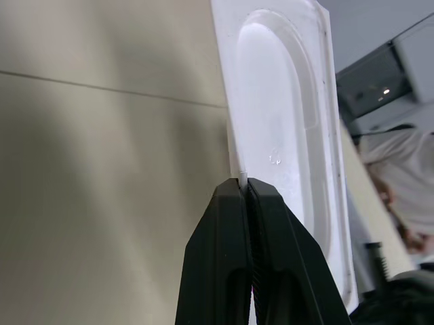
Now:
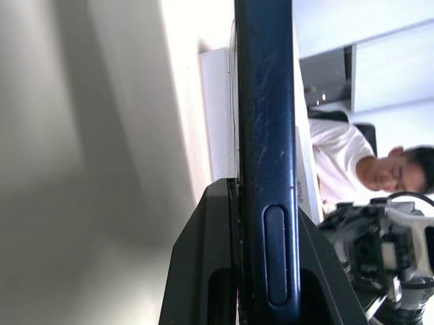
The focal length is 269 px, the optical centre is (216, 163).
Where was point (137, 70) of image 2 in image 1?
[109, 211]
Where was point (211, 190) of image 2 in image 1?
on the gripper
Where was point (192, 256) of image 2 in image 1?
on the gripper
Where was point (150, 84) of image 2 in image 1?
[127, 217]
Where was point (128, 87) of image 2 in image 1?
[98, 236]
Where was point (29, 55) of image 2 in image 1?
out of view
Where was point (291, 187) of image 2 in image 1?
moved
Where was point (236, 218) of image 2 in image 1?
on the gripper
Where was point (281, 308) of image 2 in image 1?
on the gripper
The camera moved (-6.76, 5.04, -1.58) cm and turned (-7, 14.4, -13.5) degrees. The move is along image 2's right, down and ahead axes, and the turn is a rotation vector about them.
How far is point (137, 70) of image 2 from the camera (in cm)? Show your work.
Same point in image 1: (109, 211)
Lens distortion: small
With the camera's turn undone = (109, 211) rotated by (7, -14.4, 13.5) degrees = (16, 144)
Disparity in x = 16 - 137 = -121 px
Pixels from centre = 16 - 216 = -200 px
Depth = (focal length * move right - pixels from centre * move ahead) / disparity = (269 * (-6.76) - (-200) * (-1.58)) / (-121) = (-1818.44 - 316) / (-121) = -2134.44 / (-121) = 17.6 cm
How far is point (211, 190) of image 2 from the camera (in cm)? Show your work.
Same point in image 1: it moves with the camera, so can't triangulate
Estimated depth ~ 8.1 cm
